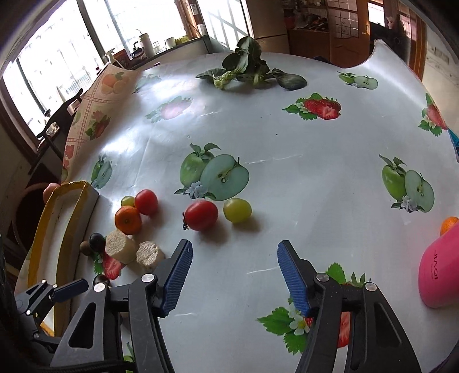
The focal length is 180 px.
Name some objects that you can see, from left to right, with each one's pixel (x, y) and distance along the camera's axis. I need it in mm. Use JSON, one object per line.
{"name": "dark brown round fruit", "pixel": [97, 241], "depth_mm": 184}
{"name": "dark brown round fruit", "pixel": [101, 278], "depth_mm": 164}
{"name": "beige cylindrical food piece", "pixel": [123, 248], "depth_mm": 155}
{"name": "orange fruit", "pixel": [128, 219], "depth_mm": 180}
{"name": "red tomato", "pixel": [146, 201], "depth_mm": 192}
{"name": "beige cylindrical food piece", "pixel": [149, 254], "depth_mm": 161}
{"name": "red tomato", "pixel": [200, 215], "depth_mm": 164}
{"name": "green leafy vegetable", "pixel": [245, 64], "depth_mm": 261}
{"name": "green leafy vegetable", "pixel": [277, 323], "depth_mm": 111}
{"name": "green leafy vegetable", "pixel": [335, 271], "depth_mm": 122}

